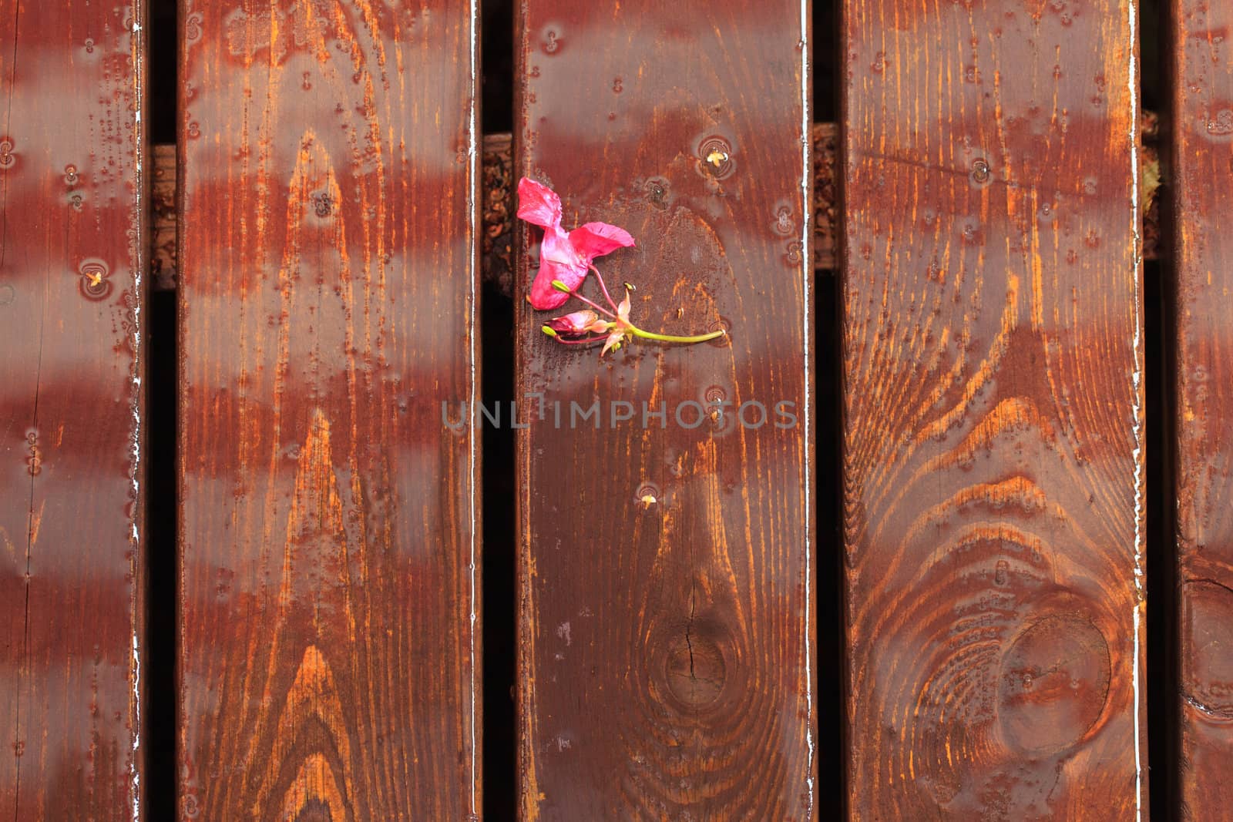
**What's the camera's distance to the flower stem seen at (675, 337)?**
13.6 inches

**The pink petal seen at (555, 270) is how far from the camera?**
13.4 inches

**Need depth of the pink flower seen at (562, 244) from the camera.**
13.4 inches

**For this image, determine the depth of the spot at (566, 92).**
13.7 inches

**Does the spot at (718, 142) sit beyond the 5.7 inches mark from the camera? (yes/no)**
Yes

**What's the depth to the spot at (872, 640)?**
13.7 inches

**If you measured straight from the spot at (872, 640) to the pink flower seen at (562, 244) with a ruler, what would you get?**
6.5 inches

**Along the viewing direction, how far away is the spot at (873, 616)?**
13.7 inches

